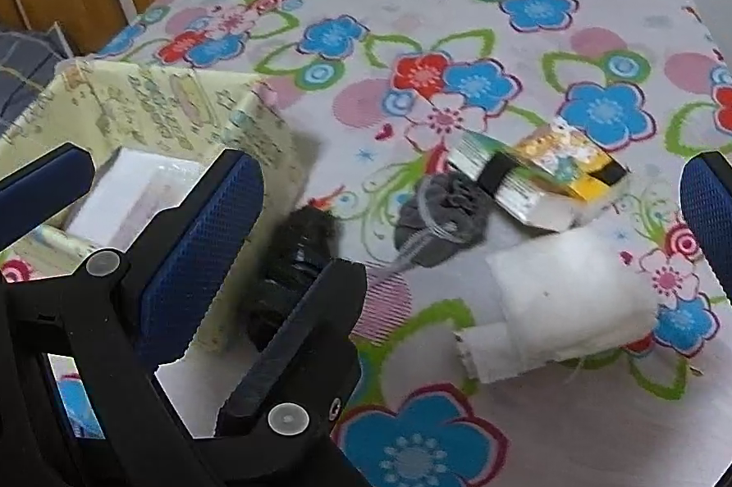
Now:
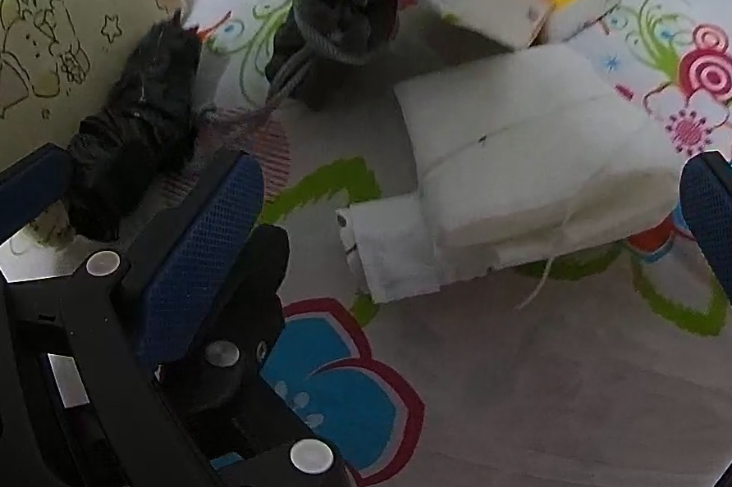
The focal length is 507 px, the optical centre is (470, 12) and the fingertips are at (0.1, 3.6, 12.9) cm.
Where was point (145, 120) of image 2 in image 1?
[310, 275]
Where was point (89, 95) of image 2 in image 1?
[251, 251]
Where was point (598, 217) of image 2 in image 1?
[612, 333]
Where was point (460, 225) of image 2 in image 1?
[534, 339]
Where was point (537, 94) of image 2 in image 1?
[575, 261]
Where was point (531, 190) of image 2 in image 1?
[574, 318]
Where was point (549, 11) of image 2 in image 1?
[582, 207]
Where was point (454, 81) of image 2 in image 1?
[525, 253]
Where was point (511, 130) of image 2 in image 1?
[560, 283]
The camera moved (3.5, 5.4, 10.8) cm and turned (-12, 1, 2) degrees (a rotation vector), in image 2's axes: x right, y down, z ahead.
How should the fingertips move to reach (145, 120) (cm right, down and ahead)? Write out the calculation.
Same point in image 1: (310, 275)
Lens distortion: too large to triangulate
Depth: about 16.2 cm
Right of the camera: about -12.5 cm
Down from the camera: about 4.2 cm
From the fingertips = (right, down, depth) - fingertips = (-12.5, 4.2, 16.2) - (0.1, 3.6, 12.9) = (-12.6, 0.6, 3.3) cm
Is that point where the fingertips would close? no
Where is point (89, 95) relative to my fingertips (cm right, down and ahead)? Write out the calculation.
Same point in image 1: (251, 251)
Lens distortion: too large to triangulate
Depth: about 17.4 cm
Right of the camera: about -16.7 cm
Down from the camera: about 3.7 cm
From the fingertips = (right, down, depth) - fingertips = (-16.7, 3.7, 17.4) - (0.1, 3.6, 12.9) = (-16.8, 0.1, 4.5) cm
Is that point where the fingertips would close? no
